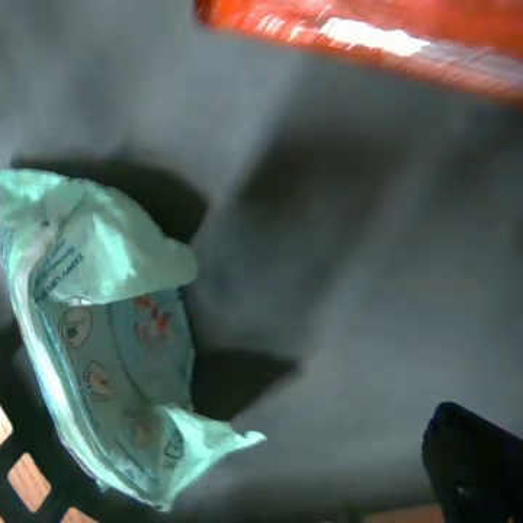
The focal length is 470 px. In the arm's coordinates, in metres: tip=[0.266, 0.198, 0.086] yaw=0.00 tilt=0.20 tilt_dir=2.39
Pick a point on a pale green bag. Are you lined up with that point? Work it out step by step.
Pale green bag: at (96, 268)
Where the gripper would land: (229, 296)
Error right in the picture ≈ -0.032 m
Error up in the picture ≈ 0.021 m
Picture right, in the arm's axes = (cos(yaw), sin(yaw)) = (cos(0.00), sin(0.00)) = (1.000, 0.000)
Picture up, in the arm's axes = (-sin(yaw), cos(yaw)) = (0.000, 1.000)
Move = error right × picture right + error up × picture up = -0.032 × (1.000, 0.000) + 0.021 × (0.000, 1.000) = (-0.032, 0.021) m
Target = tip + move = (0.266, 0.198) + (-0.032, 0.021) = (0.234, 0.219) m
Distance to move = √((-0.032)² + 0.021²) = 0.038 m
Lined up (within 0.02 m)? 0.038 ≥ 0.02, so no
